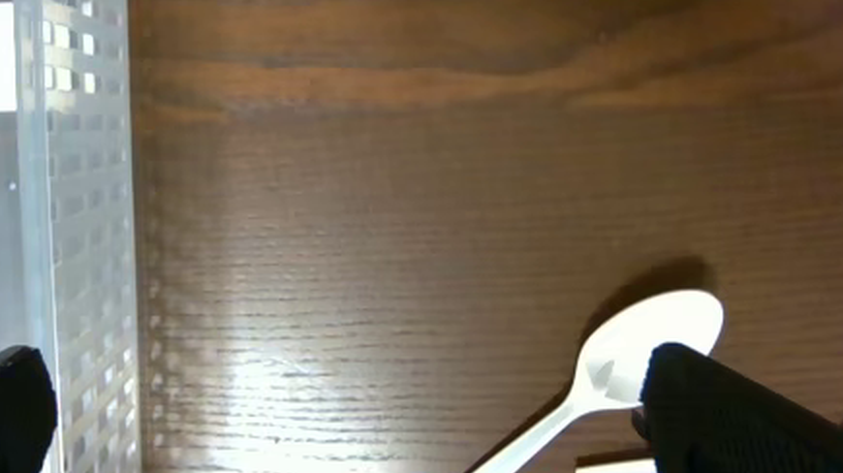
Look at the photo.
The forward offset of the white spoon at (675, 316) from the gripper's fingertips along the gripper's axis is 12.4 cm.
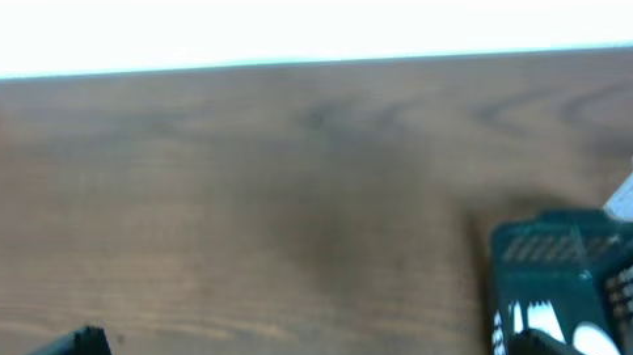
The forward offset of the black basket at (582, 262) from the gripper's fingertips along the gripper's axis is 24.6 cm.
